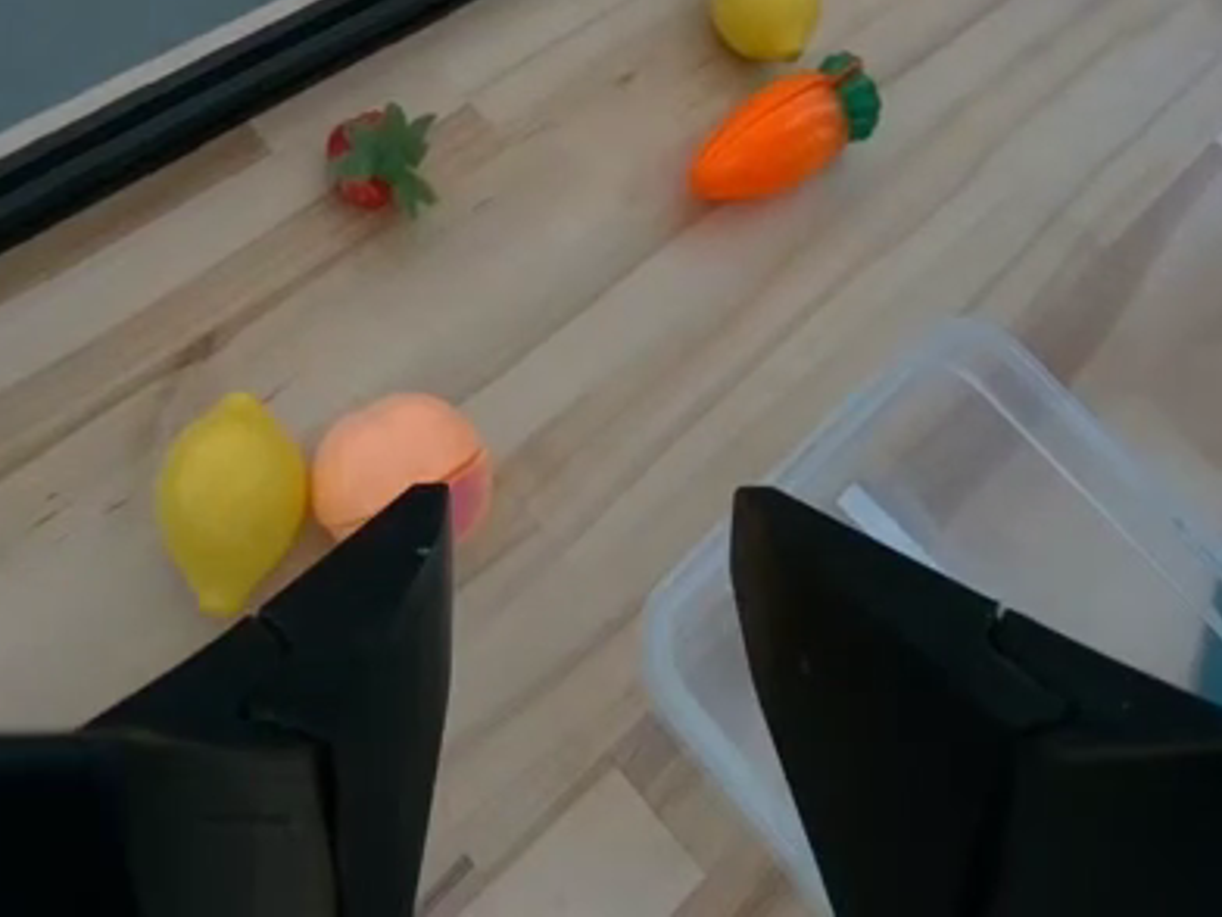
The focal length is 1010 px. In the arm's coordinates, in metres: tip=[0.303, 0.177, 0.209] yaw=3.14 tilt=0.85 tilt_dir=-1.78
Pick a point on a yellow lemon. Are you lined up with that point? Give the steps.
Yellow lemon: pixel (232, 503)
Spot straight below the gripper: (379, 759)
Error right in the image ≈ -0.049 m
Error up in the image ≈ 0.061 m
Image right, in the arm's axes = (cos(yaw), sin(yaw)) = (cos(3.14), sin(3.14)) = (-1.000, 0.002)
Image up, in the arm's axes = (-sin(yaw), cos(yaw)) = (-0.002, -1.000)
Move = error right * image right + error up * image up = -0.049 * (-1.000, 0.002) + 0.061 * (-0.002, -1.000) = (0.049, -0.061) m
New position = tip + move = (0.303, 0.177) + (0.049, -0.061) = (0.352, 0.116) m
Length of the move = sqrt(0.049^2 + (-0.061)^2) = 0.078 m
Lined up (within 0.02 m)? 0.078 >= 0.02, so no
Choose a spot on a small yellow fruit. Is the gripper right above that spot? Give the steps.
Small yellow fruit: pixel (765, 1)
Spot straight below the gripper: (379, 759)
Error right in the image ≈ 0.135 m
Error up in the image ≈ 0.285 m
Image right, in the arm's axes = (cos(yaw), sin(yaw)) = (cos(3.14), sin(3.14)) = (-1.000, 0.002)
Image up, in the arm's axes = (-sin(yaw), cos(yaw)) = (-0.002, -1.000)
Move = error right * image right + error up * image up = 0.135 * (-1.000, 0.002) + 0.285 * (-0.002, -1.000) = (-0.136, -0.285) m
New position = tip + move = (0.303, 0.177) + (-0.136, -0.285) = (0.167, -0.108) m
Length of the move = sqrt((-0.136)^2 + (-0.285)^2) = 0.316 m
Lined up (within 0.02 m)? 0.316 >= 0.02, so no
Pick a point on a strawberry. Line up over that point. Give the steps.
Strawberry: pixel (381, 154)
Spot straight below the gripper: (379, 759)
Error right in the image ≈ -0.014 m
Error up in the image ≈ 0.190 m
Image right, in the arm's axes = (cos(yaw), sin(yaw)) = (cos(3.14), sin(3.14)) = (-1.000, 0.002)
Image up, in the arm's axes = (-sin(yaw), cos(yaw)) = (-0.002, -1.000)
Move = error right * image right + error up * image up = -0.014 * (-1.000, 0.002) + 0.190 * (-0.002, -1.000) = (0.014, -0.190) m
New position = tip + move = (0.303, 0.177) + (0.014, -0.190) = (0.317, -0.013) m
Length of the move = sqrt(0.014^2 + (-0.190)^2) = 0.191 m
Lined up to begin with (within 0.02 m)? 0.191 >= 0.02, so no
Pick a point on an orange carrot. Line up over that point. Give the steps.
Orange carrot: pixel (780, 129)
Spot straight below the gripper: (379, 759)
Error right in the image ≈ 0.135 m
Error up in the image ≈ 0.221 m
Image right, in the arm's axes = (cos(yaw), sin(yaw)) = (cos(3.14), sin(3.14)) = (-1.000, 0.002)
Image up, in the arm's axes = (-sin(yaw), cos(yaw)) = (-0.002, -1.000)
Move = error right * image right + error up * image up = 0.135 * (-1.000, 0.002) + 0.221 * (-0.002, -1.000) = (-0.135, -0.221) m
New position = tip + move = (0.303, 0.177) + (-0.135, -0.221) = (0.168, -0.044) m
Length of the move = sqrt((-0.135)^2 + (-0.221)^2) = 0.259 m
Lined up to begin with (within 0.02 m)? 0.259 >= 0.02, so no
